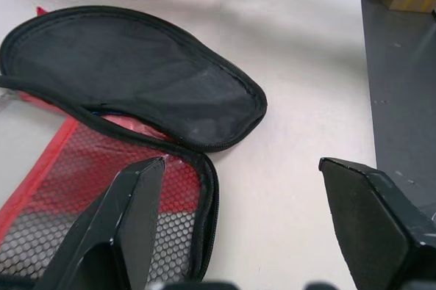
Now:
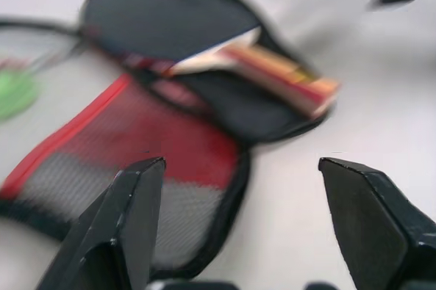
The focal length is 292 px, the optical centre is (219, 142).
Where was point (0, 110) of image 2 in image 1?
out of view
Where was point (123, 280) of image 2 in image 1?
on the gripper
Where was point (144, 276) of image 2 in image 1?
on the gripper
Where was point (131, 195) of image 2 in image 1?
on the gripper
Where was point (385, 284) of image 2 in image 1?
on the gripper
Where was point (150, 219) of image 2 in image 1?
on the gripper
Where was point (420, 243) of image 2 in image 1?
on the gripper
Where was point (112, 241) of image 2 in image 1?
on the gripper
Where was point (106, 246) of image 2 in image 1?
on the gripper
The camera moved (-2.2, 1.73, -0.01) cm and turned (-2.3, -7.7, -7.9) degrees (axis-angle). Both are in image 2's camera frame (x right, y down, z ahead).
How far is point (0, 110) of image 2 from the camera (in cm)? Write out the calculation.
Match in image 1: out of view, so can't triangulate
Estimated depth ≈ 19.6 cm
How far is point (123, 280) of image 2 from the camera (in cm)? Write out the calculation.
Match in image 1: it moves with the camera, so can't triangulate
Estimated depth ≈ 6.3 cm
